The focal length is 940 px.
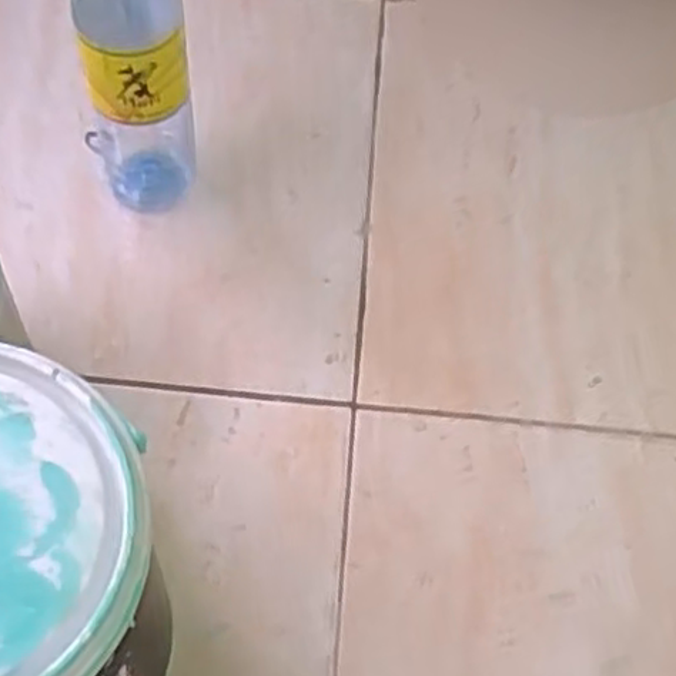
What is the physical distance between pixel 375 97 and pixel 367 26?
3.32 inches

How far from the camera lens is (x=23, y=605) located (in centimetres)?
35.4

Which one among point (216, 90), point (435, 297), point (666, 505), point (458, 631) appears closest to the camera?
point (458, 631)

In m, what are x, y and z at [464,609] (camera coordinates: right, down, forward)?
(0.077, 0.166, 0.563)

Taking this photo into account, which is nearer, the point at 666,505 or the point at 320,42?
the point at 666,505

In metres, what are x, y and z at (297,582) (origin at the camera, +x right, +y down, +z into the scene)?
(-0.025, 0.148, 0.554)

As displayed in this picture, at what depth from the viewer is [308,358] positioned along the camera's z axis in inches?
25.44

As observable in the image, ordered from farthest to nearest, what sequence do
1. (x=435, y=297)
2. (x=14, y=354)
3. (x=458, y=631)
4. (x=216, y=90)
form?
(x=216, y=90), (x=435, y=297), (x=458, y=631), (x=14, y=354)

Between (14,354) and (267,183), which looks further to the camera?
(267,183)

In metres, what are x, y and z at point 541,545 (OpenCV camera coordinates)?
(0.129, 0.132, 0.591)

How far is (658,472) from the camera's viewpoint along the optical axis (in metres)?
0.631

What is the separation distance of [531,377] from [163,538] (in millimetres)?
276

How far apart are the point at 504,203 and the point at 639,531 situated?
10.85 inches

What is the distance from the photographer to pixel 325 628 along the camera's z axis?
0.540 m

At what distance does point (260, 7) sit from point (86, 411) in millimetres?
547

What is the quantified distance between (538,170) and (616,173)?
6.1cm

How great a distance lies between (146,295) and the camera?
0.669 m

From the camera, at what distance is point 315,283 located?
27.02 inches

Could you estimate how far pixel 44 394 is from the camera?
405 millimetres

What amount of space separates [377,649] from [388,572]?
0.162ft

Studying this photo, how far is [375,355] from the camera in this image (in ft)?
2.155

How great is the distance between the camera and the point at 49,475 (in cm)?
38.9

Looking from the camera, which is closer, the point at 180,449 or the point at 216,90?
the point at 180,449
